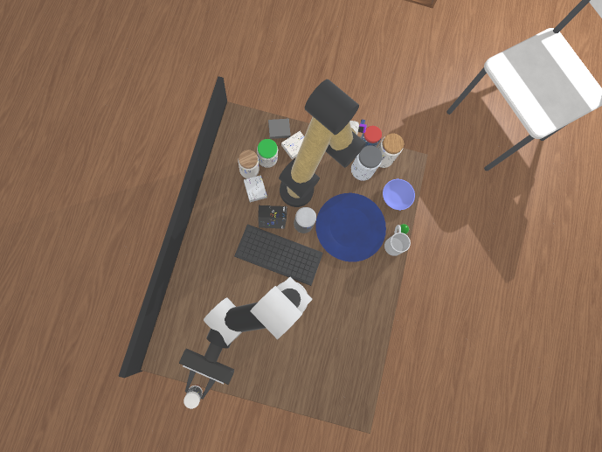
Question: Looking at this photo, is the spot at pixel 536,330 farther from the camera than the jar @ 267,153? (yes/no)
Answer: Yes

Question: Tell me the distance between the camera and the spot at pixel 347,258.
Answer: 1.61 meters

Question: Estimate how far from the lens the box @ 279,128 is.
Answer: 1.70 meters

